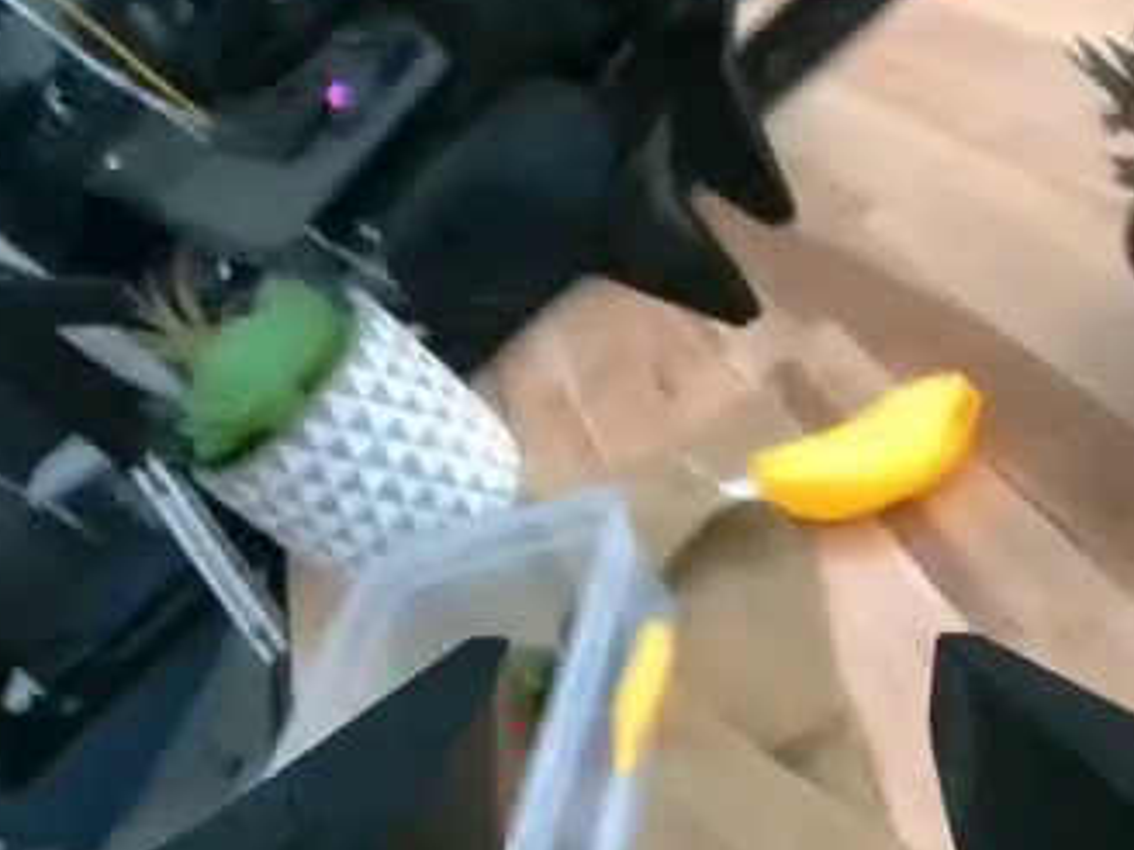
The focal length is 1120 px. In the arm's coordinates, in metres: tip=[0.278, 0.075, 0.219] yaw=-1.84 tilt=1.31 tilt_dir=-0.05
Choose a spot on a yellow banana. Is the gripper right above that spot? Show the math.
Yellow banana: pixel (834, 475)
Going straight down, the gripper lands: below the picture
Error right in the picture ≈ -0.066 m
Error up in the picture ≈ 0.261 m
Picture right, in the arm's axes = (cos(yaw), sin(yaw)) = (cos(-1.84), sin(-1.84)) = (-0.266, -0.964)
Picture up, in the arm's axes = (-sin(yaw), cos(yaw)) = (0.964, -0.266)
Move = error right × picture right + error up × picture up = -0.066 × (-0.266, -0.964) + 0.261 × (0.964, -0.266) = (0.269, -0.006) m
Target = tip + move = (0.278, 0.075) + (0.269, -0.006) = (0.547, 0.069) m
Length of the move = √(0.269² + (-0.006)²) = 0.269 m
Lined up (within 0.02 m)? 0.269 ≥ 0.02, so no
